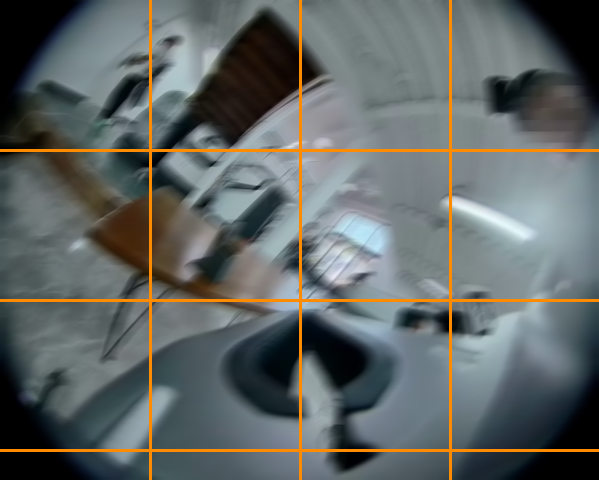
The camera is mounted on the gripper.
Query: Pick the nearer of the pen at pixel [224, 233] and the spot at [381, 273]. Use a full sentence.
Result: Looking at the pen at pixel [224, 233] and the spot at [381, 273], the camera sits closer to the pen at pixel [224, 233].
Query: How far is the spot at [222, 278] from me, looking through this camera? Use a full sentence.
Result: The distance from the camera to the spot at [222, 278] comes out to 0.36 m.
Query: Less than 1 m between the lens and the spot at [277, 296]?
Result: Yes.
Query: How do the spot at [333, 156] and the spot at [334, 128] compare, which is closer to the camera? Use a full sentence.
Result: Of the spot at [333, 156] and the spot at [334, 128], the camera is closer to the spot at [334, 128].
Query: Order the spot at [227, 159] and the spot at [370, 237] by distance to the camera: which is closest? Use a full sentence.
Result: Comparing the spot at [227, 159] and the spot at [370, 237], the smaller distance from the camera belongs to the spot at [227, 159].
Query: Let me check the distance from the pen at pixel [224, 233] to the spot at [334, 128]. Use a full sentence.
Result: The 3D distance between the pen at pixel [224, 233] and the spot at [334, 128] comes to 7.17 m.
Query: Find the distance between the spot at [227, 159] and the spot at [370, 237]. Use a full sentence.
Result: The straight-line distance between the spot at [227, 159] and the spot at [370, 237] is 7.27 m.
